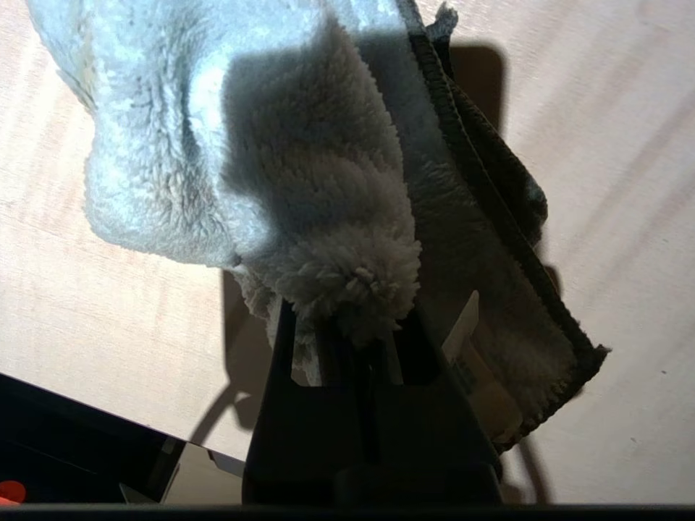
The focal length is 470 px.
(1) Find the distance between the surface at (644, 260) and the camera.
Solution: Depth: 6.9 inches.
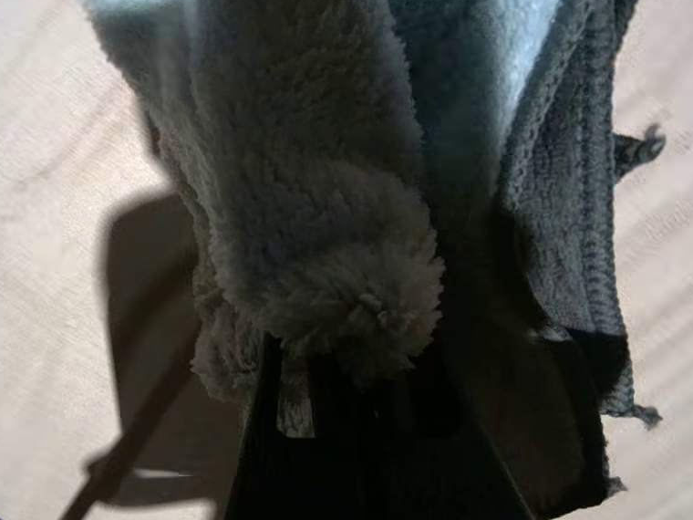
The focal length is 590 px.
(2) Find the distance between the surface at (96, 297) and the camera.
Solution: Depth: 6.0 inches.
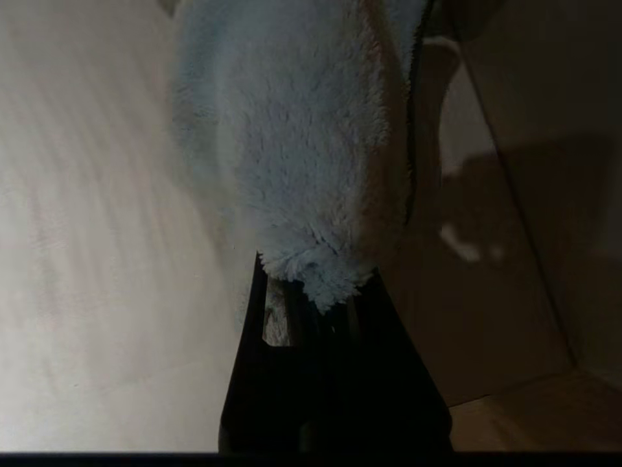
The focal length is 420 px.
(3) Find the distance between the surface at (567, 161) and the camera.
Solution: Depth: 7.1 inches.
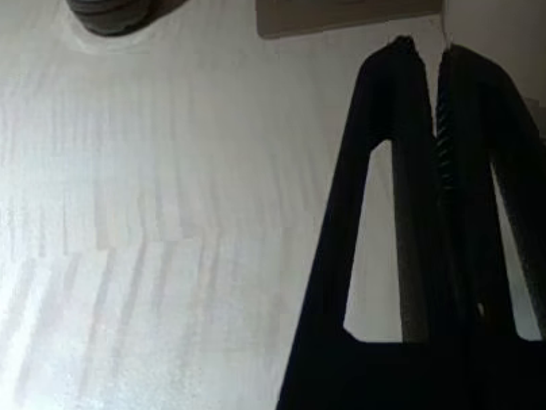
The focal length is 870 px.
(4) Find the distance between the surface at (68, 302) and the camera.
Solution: Depth: 20.7 inches.
